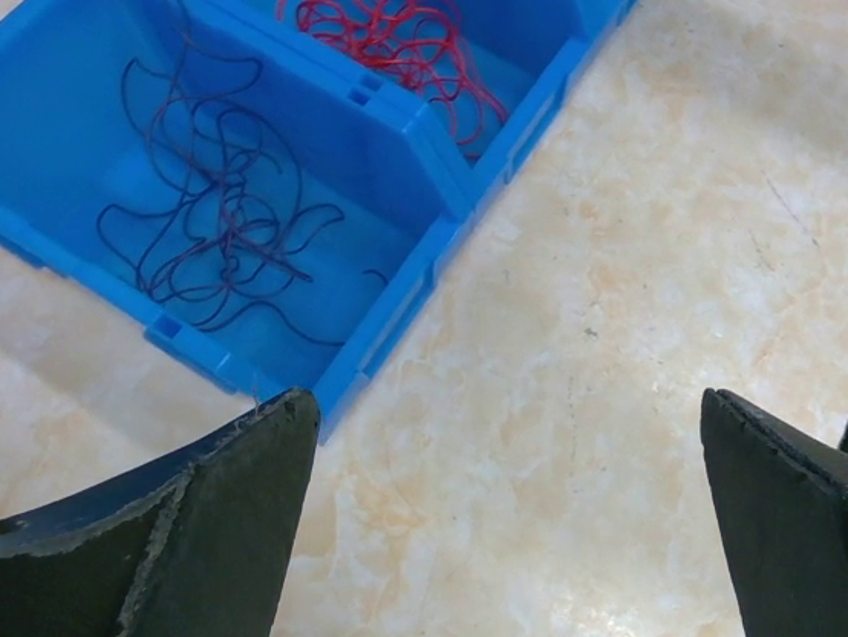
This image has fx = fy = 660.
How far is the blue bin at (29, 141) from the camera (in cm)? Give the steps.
Physical size ≈ 15.0 cm
Edge pixels: (99, 292), (264, 36)
Size in pixels = √((264 - 99)² + (292 - 36)²) = 305 px
Depth = focal length × physical size / size in pixels = 660 × 15.0 / 305 = 32.5 cm
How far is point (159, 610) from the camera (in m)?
0.083
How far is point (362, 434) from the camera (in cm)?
38.4
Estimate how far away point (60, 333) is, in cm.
39.0
